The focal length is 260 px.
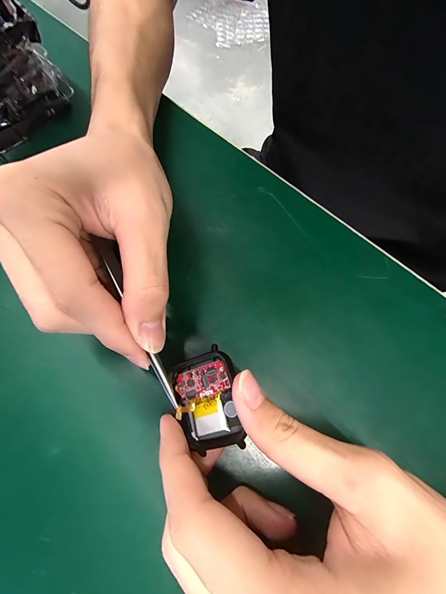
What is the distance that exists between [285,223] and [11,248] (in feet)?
0.544

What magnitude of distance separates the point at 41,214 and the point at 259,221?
0.141 metres

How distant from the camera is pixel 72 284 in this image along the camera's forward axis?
0.108 metres

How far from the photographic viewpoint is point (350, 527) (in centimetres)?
9.2

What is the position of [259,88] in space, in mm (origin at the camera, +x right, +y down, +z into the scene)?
(185, -1052, 1305)

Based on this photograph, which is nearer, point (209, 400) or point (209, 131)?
point (209, 400)

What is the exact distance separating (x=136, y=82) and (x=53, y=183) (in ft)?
0.420

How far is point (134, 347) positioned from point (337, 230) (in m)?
0.163

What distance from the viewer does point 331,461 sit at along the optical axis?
0.101 meters

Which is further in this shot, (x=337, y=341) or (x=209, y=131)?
(x=209, y=131)

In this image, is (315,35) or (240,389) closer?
(240,389)

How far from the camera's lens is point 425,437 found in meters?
0.145

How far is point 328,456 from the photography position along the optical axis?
102 mm

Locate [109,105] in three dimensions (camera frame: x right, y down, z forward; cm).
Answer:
(-7.1, -12.1, 16.3)

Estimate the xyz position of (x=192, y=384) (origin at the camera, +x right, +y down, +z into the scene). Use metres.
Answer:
(-0.016, 0.046, 0.136)

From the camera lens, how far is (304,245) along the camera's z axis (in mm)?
188

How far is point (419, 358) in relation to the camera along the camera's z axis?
6.51 inches

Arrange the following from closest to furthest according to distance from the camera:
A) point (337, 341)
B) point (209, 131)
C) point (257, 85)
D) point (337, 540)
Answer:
point (337, 540) → point (337, 341) → point (209, 131) → point (257, 85)

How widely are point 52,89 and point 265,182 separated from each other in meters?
0.206

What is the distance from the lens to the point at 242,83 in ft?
4.368

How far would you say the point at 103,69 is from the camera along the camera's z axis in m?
0.182

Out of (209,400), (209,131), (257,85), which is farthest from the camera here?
(257,85)

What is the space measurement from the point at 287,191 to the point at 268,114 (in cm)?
123.6
